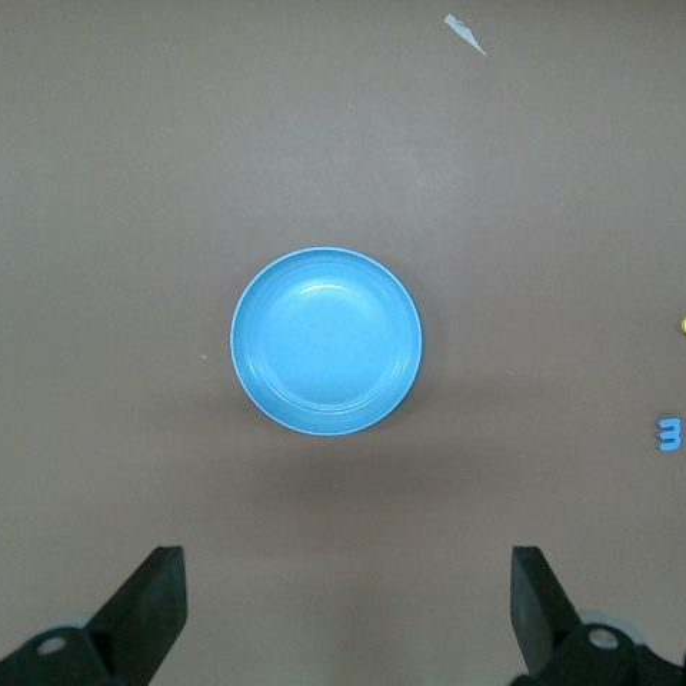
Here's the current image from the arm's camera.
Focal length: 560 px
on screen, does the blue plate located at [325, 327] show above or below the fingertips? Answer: The blue plate located at [325, 327] appears above the fingertips in the photo.
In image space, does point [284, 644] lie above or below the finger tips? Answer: In the image, point [284, 644] is below the finger tips.
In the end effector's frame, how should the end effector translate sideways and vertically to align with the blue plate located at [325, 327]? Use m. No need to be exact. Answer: Go 0.05 m left and 0.05 m up.
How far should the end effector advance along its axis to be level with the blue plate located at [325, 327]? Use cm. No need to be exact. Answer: Roughly 43 cm.
